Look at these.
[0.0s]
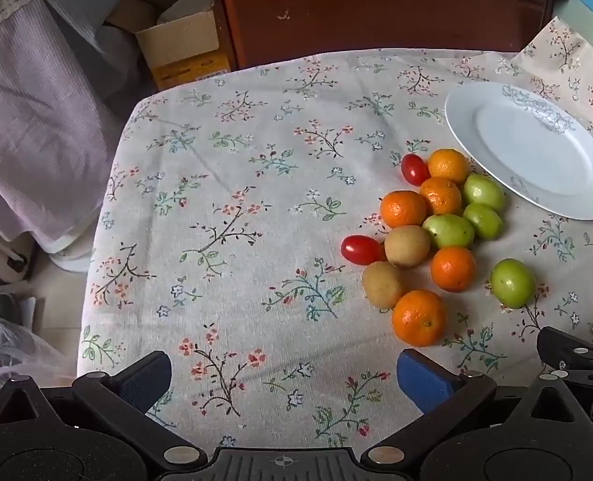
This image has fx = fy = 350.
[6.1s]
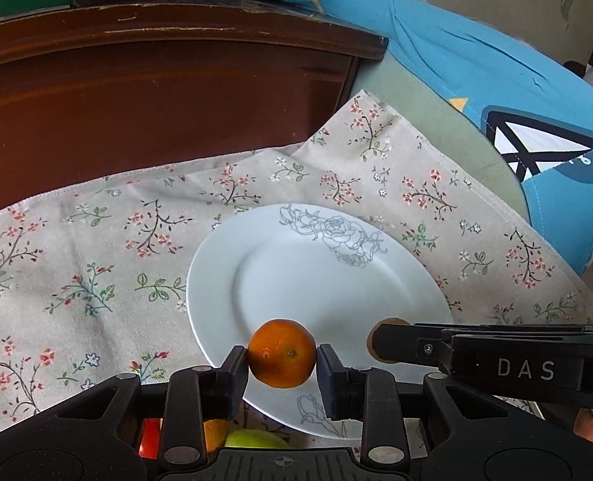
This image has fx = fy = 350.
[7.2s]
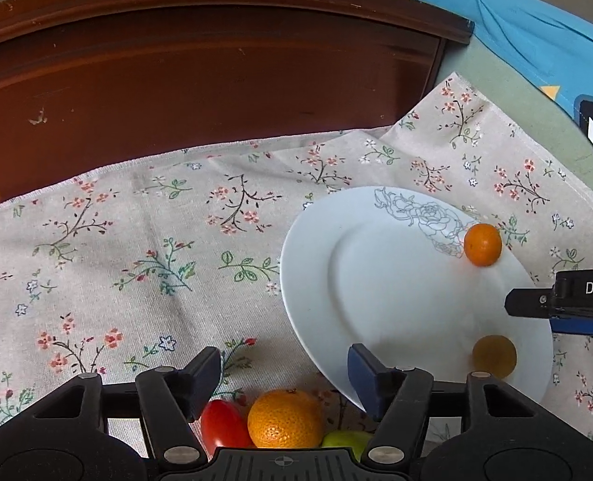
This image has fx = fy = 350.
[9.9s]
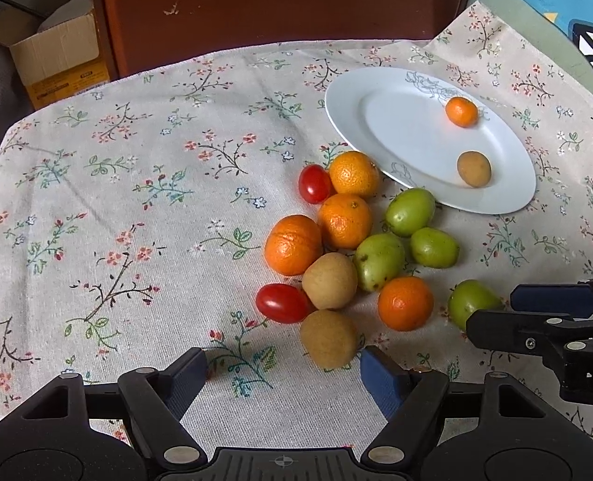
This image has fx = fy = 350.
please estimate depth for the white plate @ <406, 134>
It's roughly 27.7cm from the lens.
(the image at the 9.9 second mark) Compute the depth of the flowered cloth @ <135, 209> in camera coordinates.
The flowered cloth @ <135, 209> sits about 21.1cm away.
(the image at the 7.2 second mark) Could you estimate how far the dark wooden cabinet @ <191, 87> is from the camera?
Estimated at 23.8cm.
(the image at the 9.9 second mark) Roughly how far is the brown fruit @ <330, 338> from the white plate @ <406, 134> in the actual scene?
Close to 19.9cm.
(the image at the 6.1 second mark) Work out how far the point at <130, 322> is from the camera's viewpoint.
Somewhere near 19.8cm.
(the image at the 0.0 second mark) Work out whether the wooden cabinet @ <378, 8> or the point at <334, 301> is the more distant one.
The wooden cabinet @ <378, 8> is further away.
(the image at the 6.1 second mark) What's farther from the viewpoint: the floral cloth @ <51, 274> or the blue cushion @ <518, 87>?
Farther: the blue cushion
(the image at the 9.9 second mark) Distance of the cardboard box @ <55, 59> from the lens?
Depth: 33.0cm.
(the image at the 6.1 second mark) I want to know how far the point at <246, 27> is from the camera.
Roughly 23.8cm.
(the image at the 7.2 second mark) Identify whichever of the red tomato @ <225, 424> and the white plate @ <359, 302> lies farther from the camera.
The white plate, I'd say.
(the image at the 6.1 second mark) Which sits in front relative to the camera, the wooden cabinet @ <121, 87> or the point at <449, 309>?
It looks like the wooden cabinet @ <121, 87> is nearer.
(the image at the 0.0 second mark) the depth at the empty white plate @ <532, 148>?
Looks like 28.1cm.
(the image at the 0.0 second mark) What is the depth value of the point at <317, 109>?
It's 33.1cm away.
